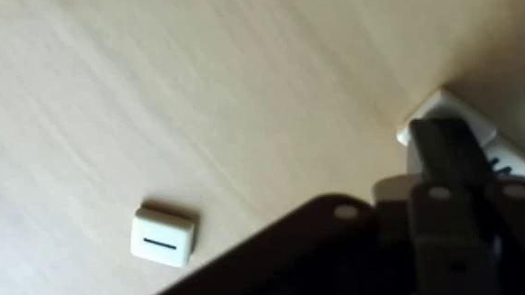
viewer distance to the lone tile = 20.6 cm
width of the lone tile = 1.8 cm
